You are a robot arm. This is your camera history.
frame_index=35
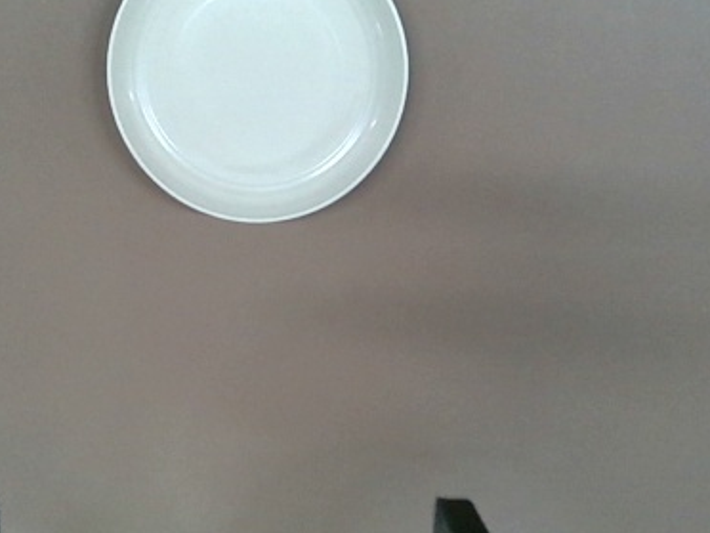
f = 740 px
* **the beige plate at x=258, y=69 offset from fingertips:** Right: 0.5 centimetres, up: 13.9 centimetres, forward: 35.8 centimetres.
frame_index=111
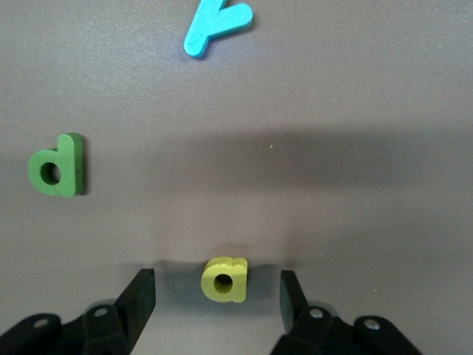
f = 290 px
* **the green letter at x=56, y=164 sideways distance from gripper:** Left: 7.9 centimetres.
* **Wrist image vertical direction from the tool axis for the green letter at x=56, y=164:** Up.
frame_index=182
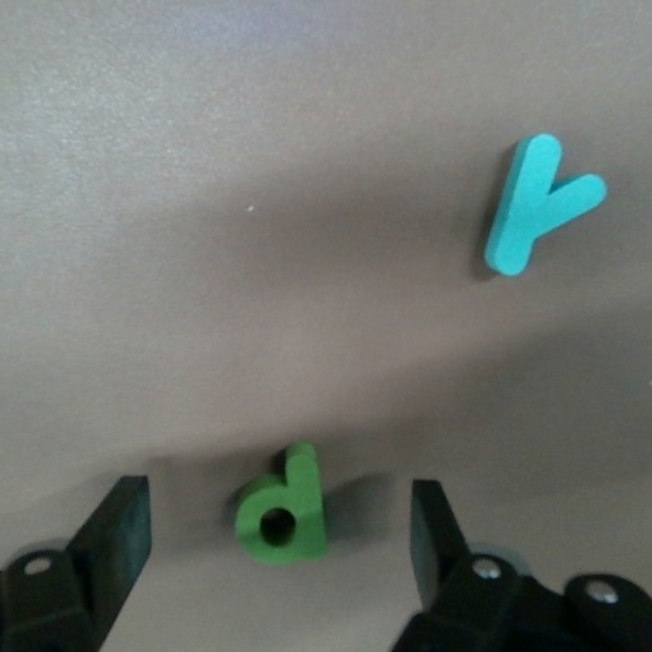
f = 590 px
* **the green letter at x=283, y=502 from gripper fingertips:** 0.6 centimetres.
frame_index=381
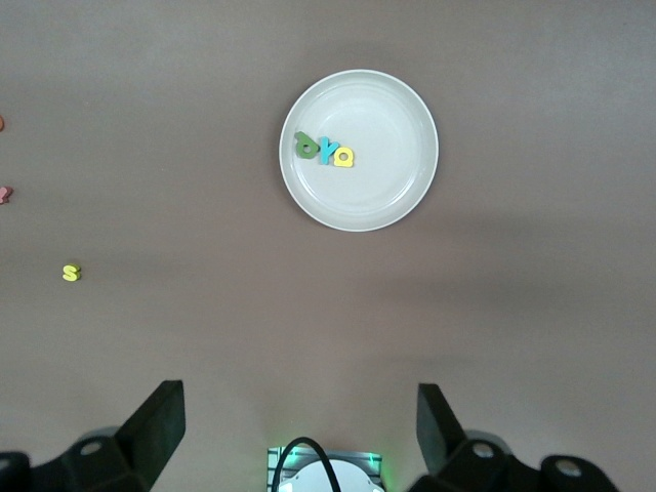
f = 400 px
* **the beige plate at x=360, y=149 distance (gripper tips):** 39.8 centimetres.
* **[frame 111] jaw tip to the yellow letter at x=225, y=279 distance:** 0.4 centimetres.
